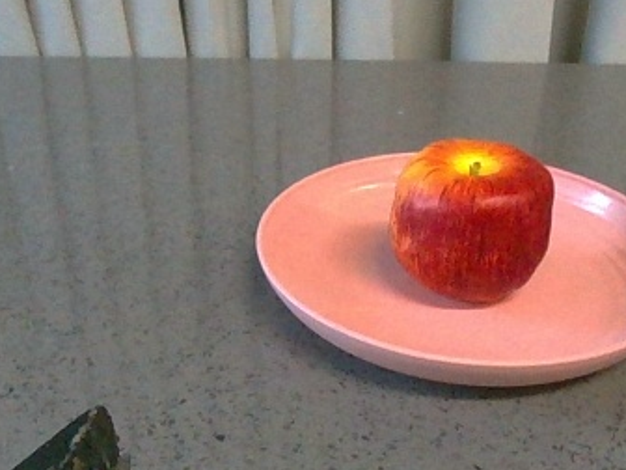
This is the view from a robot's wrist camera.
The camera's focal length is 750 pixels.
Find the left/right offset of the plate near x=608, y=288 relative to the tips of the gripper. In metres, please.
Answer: right by 0.113
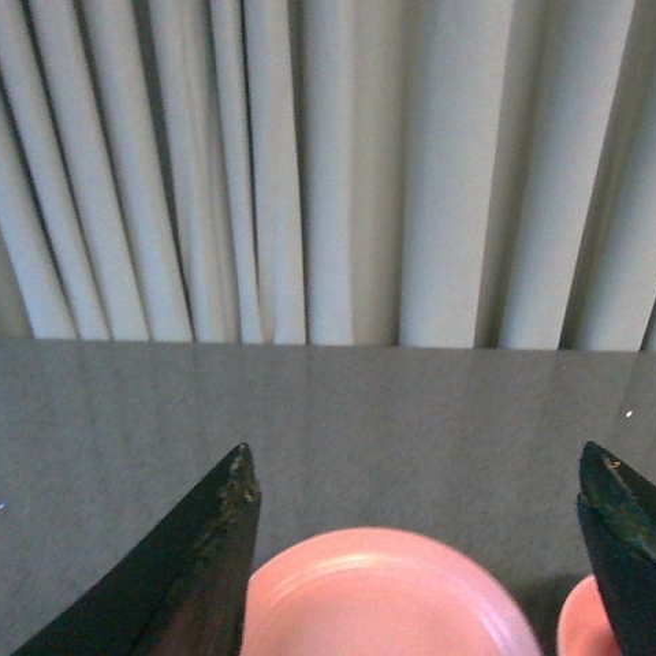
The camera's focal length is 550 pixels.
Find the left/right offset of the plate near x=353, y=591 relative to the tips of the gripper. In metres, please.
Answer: left by 0.012
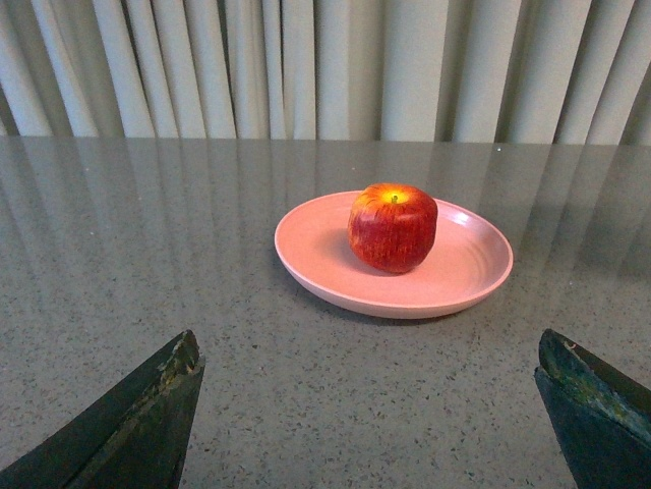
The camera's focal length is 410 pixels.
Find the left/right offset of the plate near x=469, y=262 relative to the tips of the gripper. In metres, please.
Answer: right by 0.116
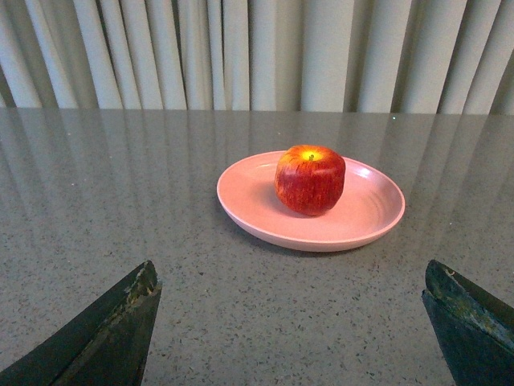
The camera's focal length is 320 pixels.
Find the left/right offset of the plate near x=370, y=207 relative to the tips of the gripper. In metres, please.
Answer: right by 0.116
